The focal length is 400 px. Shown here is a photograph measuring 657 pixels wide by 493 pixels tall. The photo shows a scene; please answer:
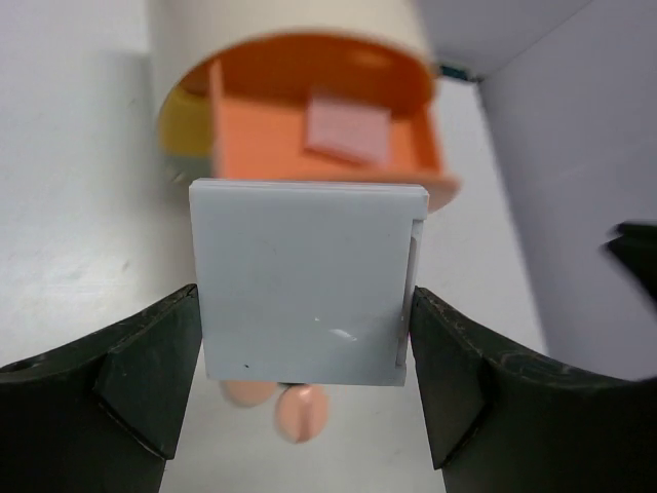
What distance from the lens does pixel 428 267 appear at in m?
0.576

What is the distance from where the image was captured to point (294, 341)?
14.8 cm

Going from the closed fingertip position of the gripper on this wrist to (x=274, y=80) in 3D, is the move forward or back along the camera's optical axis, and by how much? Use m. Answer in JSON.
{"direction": "forward", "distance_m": 0.133}

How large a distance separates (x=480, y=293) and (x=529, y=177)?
0.263 m

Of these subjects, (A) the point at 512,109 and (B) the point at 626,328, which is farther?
(A) the point at 512,109

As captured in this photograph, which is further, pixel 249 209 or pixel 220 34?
pixel 220 34

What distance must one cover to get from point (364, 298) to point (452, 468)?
0.197 ft

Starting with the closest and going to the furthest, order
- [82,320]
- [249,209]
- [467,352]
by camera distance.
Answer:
[467,352], [249,209], [82,320]

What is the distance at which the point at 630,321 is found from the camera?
0.603 m

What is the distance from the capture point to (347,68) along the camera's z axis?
29.7 cm

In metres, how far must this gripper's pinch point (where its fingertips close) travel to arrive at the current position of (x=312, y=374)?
0.031

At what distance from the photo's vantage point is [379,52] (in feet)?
0.939

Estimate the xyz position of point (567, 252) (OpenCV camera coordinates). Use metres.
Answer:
(0.417, 0.003, 0.677)

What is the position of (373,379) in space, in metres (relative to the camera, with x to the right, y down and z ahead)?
(0.020, 0.049, 0.154)

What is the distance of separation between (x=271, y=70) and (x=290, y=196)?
0.587ft

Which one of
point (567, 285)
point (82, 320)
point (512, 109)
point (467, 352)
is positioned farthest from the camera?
point (512, 109)

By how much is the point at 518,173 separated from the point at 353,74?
55.7 centimetres

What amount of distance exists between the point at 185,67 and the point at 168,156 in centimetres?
10.6

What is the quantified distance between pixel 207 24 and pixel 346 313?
210 millimetres

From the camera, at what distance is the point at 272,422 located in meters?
0.416

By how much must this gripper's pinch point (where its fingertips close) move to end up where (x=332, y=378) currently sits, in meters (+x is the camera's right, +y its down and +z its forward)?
(0.010, 0.032, 0.005)

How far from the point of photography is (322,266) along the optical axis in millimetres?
139

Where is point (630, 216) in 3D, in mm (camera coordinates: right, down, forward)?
(464, -51, 596)

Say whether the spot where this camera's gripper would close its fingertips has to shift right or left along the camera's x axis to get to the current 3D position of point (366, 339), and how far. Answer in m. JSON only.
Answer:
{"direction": "right", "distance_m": 0.022}

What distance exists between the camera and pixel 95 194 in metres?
0.390

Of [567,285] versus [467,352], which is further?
[567,285]

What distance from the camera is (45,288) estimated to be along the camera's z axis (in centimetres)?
35.1
